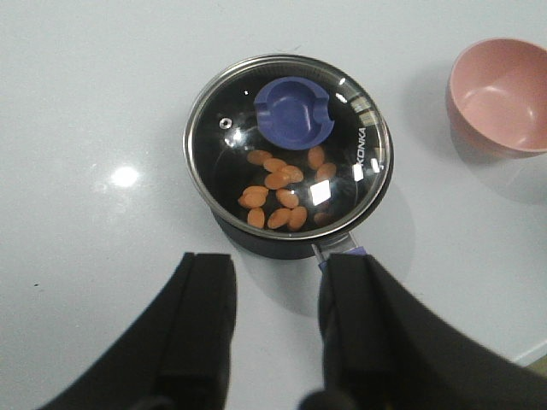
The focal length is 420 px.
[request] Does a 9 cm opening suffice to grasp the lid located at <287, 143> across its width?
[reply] no
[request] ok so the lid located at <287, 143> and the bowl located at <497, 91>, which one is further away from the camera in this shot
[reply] bowl
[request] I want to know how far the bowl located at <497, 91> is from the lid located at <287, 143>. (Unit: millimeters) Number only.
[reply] 300
